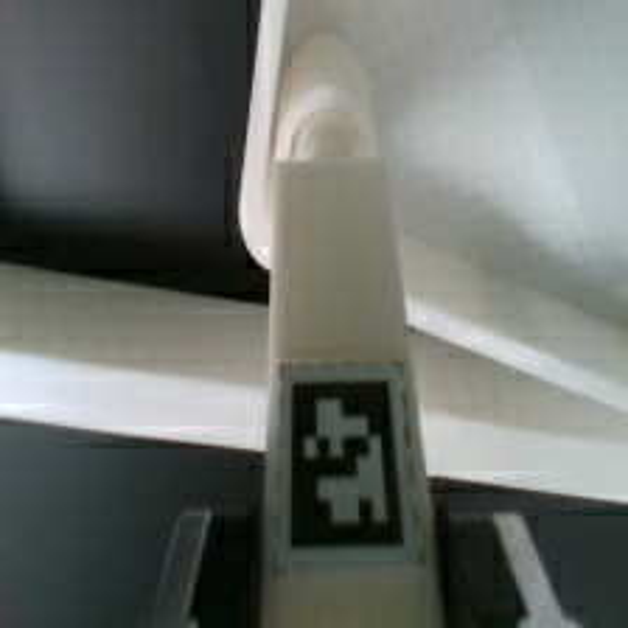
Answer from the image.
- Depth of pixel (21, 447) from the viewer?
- I'd estimate 224 millimetres.
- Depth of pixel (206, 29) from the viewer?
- I'd estimate 154 millimetres.
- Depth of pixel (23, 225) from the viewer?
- I'd estimate 180 millimetres.
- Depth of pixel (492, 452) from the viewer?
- I'd estimate 191 millimetres.
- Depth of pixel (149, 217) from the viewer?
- I'd estimate 180 millimetres.
